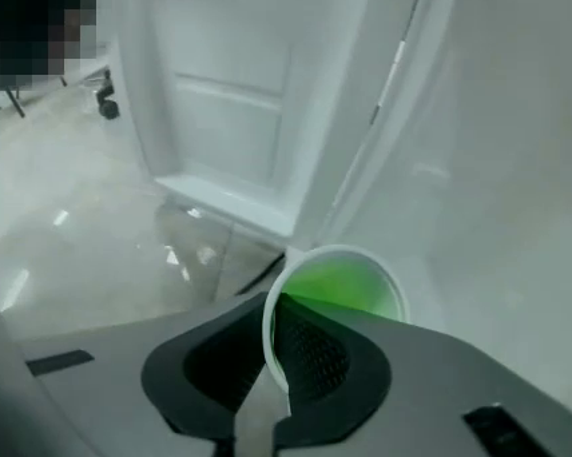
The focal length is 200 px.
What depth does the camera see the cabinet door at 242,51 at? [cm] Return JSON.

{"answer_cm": 13.9}

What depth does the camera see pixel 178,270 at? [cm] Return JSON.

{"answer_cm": 31.4}

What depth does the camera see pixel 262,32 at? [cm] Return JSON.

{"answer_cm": 12.2}

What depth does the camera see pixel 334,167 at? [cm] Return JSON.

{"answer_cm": 18.2}

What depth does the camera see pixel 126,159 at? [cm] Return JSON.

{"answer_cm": 41.1}

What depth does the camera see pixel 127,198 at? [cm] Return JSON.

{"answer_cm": 35.9}

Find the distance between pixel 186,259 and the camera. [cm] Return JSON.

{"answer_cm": 32.4}

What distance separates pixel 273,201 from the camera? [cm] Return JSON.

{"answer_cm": 28.3}

